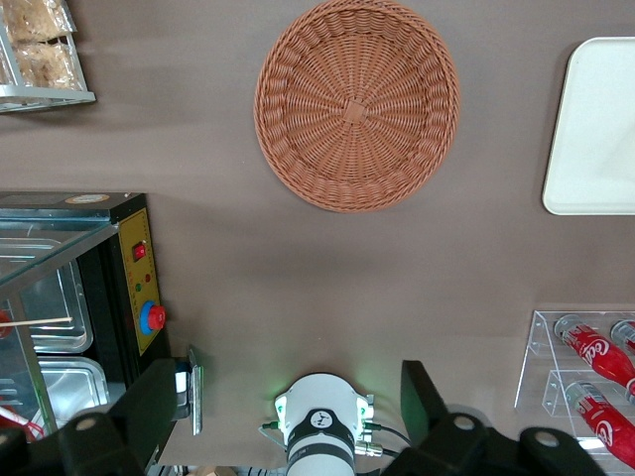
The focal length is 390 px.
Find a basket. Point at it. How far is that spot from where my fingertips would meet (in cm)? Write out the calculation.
Where the fingertips would meet: pixel (291, 366), depth ≈ 16.3 cm
Basket: pixel (355, 109), depth ≈ 59.2 cm
Forward = object depth - fingertip depth = 59.2 - 16.3 = 42.9 cm
Right of the fingertips ≈ 6.7 cm
Down from the fingertips ≈ -25.8 cm
Total distance = sqrt(forward^2 + right^2 + down^2) = sqrt(42.9^2 + 6.7^2 + (-25.8)^2) = 50.5 cm
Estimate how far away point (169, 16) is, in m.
0.564
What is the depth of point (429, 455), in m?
0.086
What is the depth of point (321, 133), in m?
0.603
